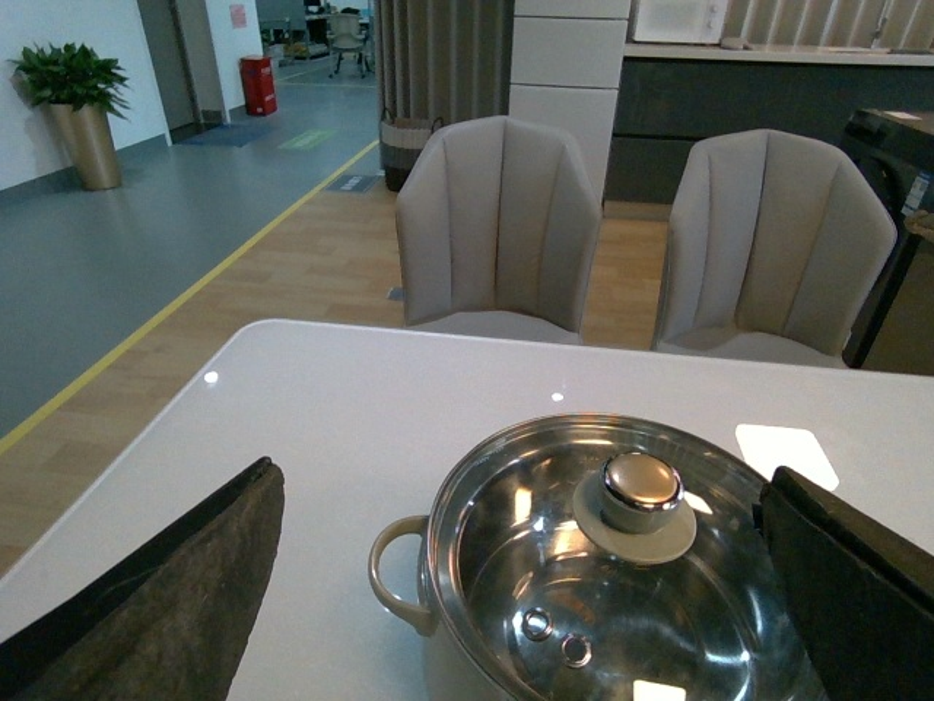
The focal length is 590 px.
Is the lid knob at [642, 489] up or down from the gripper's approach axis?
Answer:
down
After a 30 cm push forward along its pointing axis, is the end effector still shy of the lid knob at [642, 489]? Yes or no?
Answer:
No
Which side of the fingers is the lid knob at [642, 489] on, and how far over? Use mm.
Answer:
right by 86
